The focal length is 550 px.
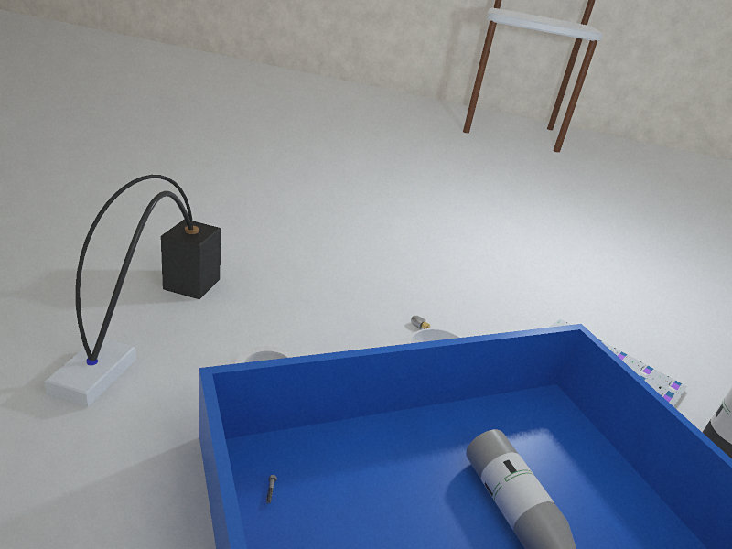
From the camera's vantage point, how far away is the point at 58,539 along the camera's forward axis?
585mm

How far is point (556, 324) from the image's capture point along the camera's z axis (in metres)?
1.093

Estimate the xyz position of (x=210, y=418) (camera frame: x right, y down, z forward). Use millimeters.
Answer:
(-171, 158, 604)

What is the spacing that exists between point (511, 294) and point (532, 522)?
621 millimetres

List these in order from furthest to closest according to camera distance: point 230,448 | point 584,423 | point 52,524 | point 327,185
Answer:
point 327,185 > point 584,423 > point 230,448 > point 52,524

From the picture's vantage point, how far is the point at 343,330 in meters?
0.982

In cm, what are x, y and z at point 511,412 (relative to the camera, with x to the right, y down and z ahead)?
(22.9, 21.6, 86.1)

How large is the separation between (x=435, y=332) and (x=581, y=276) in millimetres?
536

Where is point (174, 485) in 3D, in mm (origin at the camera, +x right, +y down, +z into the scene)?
(-231, 254, 662)

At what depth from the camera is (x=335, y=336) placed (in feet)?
3.165

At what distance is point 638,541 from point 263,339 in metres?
0.610

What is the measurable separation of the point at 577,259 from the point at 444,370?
74.0cm

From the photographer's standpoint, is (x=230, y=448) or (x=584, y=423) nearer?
(x=230, y=448)

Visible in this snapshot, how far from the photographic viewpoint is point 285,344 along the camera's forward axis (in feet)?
3.032

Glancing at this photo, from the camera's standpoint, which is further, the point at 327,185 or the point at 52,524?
the point at 327,185

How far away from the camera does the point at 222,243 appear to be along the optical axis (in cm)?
118.5

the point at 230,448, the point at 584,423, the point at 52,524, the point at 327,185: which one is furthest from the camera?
the point at 327,185

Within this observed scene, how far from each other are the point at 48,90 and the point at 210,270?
1.397m

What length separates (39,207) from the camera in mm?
1200

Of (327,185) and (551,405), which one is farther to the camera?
(327,185)

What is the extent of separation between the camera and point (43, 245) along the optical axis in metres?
1.071

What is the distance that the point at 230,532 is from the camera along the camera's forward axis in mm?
493

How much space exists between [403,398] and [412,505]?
0.167 metres
